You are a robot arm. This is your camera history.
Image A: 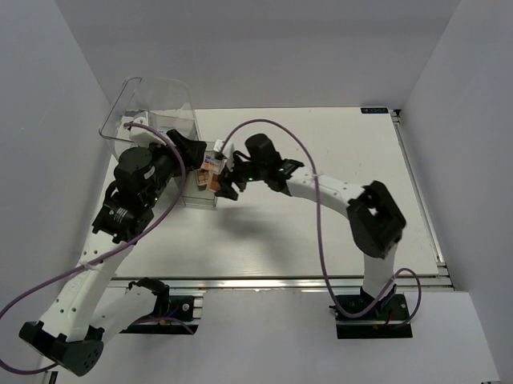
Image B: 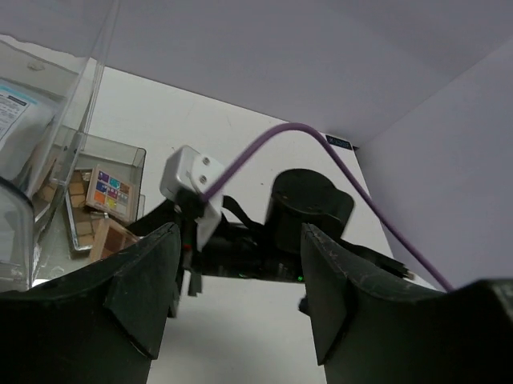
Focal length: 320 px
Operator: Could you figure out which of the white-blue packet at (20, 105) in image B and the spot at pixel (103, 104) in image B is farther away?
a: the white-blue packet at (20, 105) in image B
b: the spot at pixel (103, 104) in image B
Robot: b: the spot at pixel (103, 104) in image B
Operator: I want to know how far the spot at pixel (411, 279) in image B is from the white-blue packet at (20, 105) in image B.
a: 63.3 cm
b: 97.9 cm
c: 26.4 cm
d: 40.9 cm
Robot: d: 40.9 cm
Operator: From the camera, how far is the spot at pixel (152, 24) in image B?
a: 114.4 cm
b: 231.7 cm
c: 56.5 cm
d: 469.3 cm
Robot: c: 56.5 cm
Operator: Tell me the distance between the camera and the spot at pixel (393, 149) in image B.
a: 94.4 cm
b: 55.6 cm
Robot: a: 94.4 cm
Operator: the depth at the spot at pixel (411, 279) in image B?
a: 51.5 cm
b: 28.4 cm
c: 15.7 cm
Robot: b: 28.4 cm
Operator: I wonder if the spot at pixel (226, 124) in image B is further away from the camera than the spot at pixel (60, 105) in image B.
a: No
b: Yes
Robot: b: Yes
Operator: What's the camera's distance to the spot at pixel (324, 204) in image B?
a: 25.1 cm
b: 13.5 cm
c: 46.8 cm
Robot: a: 25.1 cm
